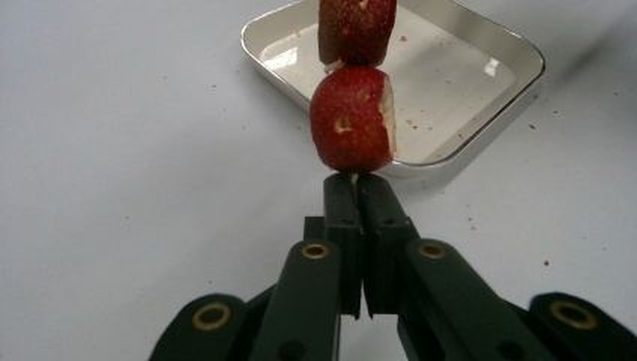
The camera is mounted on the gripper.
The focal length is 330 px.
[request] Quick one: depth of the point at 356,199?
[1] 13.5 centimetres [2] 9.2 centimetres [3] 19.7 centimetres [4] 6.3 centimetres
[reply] 2
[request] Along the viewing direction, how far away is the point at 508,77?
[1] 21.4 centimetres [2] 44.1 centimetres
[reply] 1
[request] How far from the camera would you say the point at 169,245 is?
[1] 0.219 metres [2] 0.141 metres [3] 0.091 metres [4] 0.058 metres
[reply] 2
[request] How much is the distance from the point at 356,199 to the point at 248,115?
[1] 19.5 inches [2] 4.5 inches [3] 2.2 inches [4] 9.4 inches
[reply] 2
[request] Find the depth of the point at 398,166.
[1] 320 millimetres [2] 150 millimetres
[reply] 2
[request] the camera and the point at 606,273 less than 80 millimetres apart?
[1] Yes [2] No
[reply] 2
